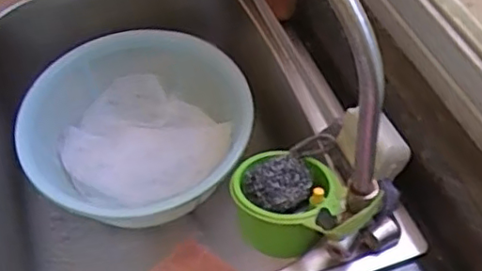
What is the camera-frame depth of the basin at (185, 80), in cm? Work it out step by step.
Edge pixels: (15, 125), (253, 125)
Actual size across the line of sight ~ 32.9 cm
Size in the image = 253 - 15 = 238 px
Focal length ~ 610 px
Distance = focal length * actual size / size in the image = 610 * 32.9 / 238 = 84.3 cm
